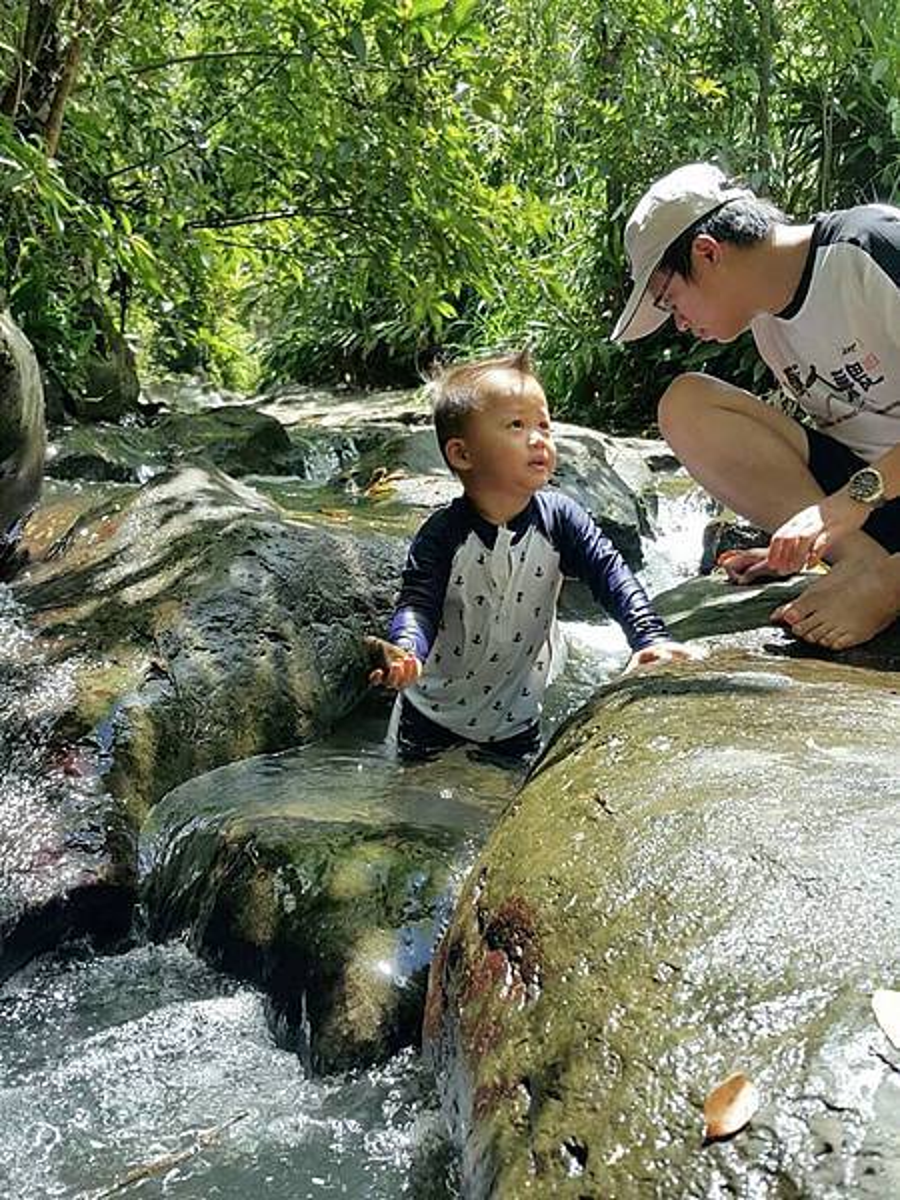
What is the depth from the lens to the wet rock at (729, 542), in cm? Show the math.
Edges: (698, 570), (768, 536)
True size parallel to the image plane ≈ 29.8 cm
Apparent size = √((768 − 698)² + (570 − 536)²) = 78 px
Focal length ≈ 1290 px
Depth = focal length × true size / apparent size = 1290 × 29.8 / 78 = 492.8 cm
